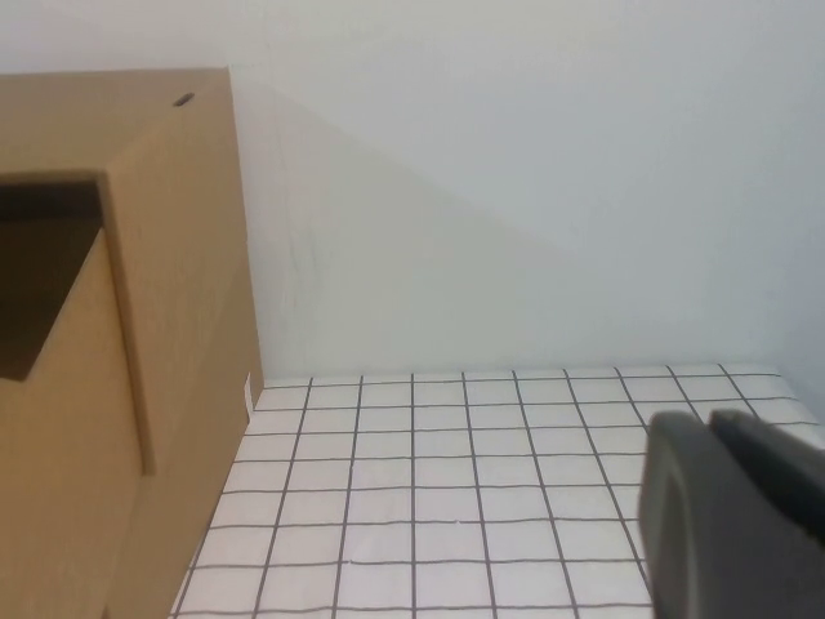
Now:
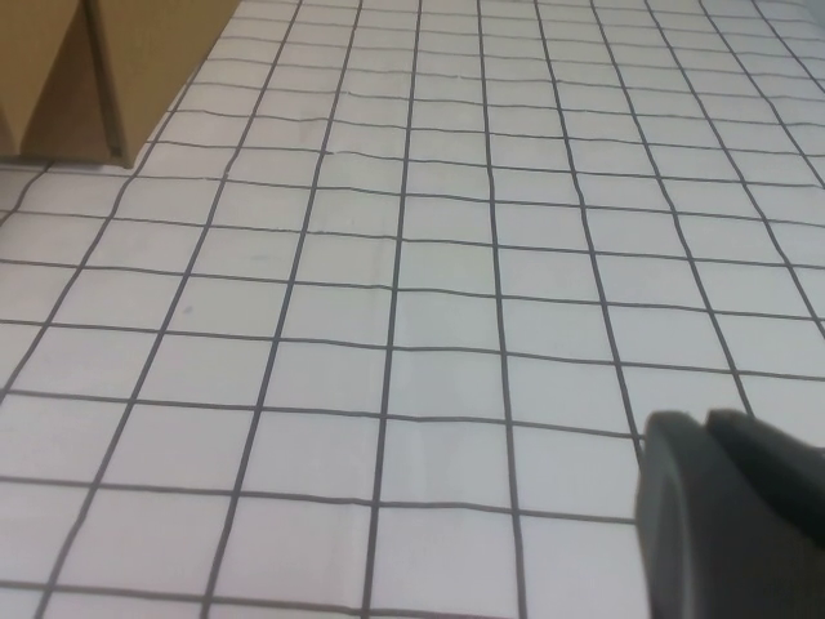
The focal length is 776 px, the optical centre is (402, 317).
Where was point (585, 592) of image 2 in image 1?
out of view
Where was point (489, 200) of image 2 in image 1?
out of view
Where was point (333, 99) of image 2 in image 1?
[335, 569]
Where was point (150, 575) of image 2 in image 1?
out of view
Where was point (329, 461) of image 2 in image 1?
out of view
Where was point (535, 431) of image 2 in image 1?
out of view
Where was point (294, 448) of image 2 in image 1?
out of view
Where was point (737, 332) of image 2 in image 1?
out of view
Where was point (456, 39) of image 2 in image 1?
[451, 464]
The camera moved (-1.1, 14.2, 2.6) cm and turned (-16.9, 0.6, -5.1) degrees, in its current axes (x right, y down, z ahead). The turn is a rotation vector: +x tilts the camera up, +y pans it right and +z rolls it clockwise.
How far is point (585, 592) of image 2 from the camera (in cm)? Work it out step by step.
Same point in image 1: out of view, so can't triangulate
Depth by eye ≈ 24.3 cm
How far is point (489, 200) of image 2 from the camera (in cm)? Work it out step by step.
Same point in image 1: out of view, so can't triangulate
Depth by eye ≈ 41.2 cm
